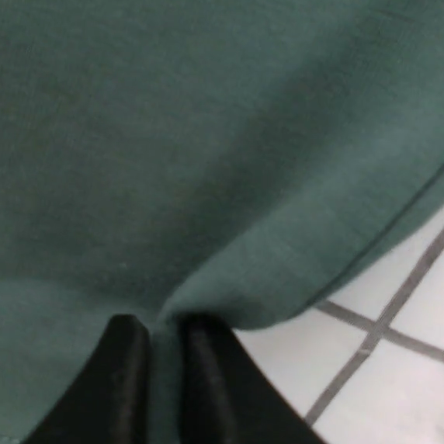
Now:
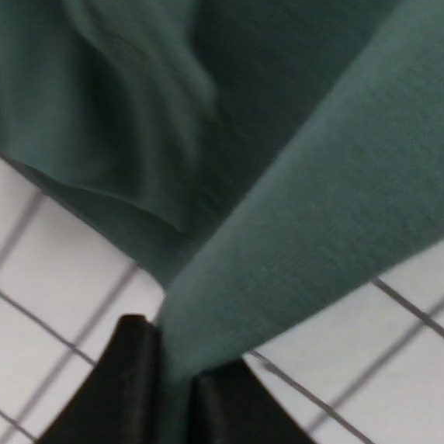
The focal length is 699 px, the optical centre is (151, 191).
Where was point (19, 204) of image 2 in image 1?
out of view
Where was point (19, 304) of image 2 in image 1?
out of view
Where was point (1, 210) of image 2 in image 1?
out of view
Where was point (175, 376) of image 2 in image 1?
on the gripper
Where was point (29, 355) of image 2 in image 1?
out of view
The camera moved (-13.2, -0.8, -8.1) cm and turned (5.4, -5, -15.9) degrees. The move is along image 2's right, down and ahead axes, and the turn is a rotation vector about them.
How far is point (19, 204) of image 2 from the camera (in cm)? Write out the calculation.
In image 1: out of view, so can't triangulate
Estimated depth ≈ 24.5 cm
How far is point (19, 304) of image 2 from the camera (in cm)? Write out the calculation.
In image 1: out of view, so can't triangulate
Estimated depth ≈ 26.0 cm
